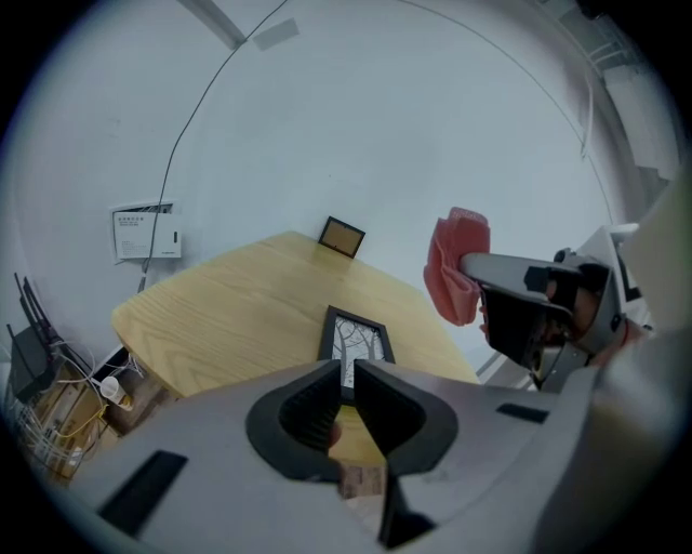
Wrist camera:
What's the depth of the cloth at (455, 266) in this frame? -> 5.1 inches
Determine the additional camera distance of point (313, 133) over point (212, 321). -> 12.3 inches
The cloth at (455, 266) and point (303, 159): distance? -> 24.3 inches
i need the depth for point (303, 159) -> 20.0 inches
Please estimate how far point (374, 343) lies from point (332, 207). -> 19.6 inches
